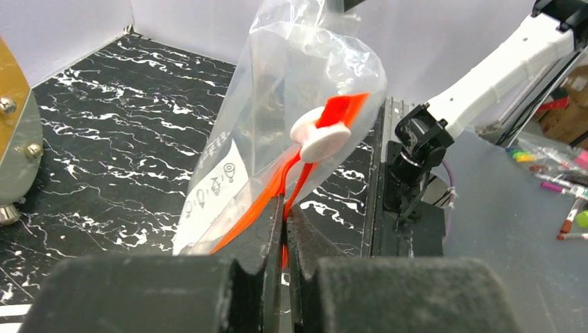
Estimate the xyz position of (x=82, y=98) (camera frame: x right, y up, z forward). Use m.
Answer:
(-0.421, 0.144, 0.606)

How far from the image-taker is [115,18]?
30.88 inches

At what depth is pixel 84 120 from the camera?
1.851ft

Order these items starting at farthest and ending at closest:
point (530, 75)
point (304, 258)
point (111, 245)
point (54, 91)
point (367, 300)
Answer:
1. point (54, 91)
2. point (530, 75)
3. point (111, 245)
4. point (304, 258)
5. point (367, 300)

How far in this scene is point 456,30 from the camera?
25.63 inches

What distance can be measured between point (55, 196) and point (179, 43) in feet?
1.888

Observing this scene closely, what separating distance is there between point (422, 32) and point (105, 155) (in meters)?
0.699

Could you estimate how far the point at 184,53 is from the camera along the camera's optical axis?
2.595ft

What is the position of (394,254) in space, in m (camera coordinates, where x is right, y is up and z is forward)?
(0.170, -0.136, 0.479)

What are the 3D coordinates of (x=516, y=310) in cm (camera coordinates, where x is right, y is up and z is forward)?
(34.4, -21.3, 44.6)

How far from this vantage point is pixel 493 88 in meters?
0.445

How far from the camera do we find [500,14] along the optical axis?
0.613 meters

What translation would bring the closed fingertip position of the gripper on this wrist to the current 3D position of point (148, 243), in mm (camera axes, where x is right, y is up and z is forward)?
(-197, -86, 272)

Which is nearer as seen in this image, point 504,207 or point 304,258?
point 304,258

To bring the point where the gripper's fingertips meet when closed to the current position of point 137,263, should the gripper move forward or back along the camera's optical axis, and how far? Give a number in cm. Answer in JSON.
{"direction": "back", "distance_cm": 11.5}

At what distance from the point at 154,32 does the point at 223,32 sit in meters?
0.223

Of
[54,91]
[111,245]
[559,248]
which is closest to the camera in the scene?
[111,245]

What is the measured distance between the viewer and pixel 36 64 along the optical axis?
61.6 centimetres

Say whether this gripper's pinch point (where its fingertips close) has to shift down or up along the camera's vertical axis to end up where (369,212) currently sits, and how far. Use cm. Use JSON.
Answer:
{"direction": "down", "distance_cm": 5.7}

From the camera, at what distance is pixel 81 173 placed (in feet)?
1.578

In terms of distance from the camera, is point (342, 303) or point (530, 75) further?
point (530, 75)

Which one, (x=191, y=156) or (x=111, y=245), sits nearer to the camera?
(x=111, y=245)

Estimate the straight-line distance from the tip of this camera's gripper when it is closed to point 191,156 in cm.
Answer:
43.7

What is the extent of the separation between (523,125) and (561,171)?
0.134 meters

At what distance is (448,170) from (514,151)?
23.5 centimetres

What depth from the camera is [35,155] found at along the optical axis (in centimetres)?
42.4

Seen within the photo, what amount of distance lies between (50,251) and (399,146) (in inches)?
24.99
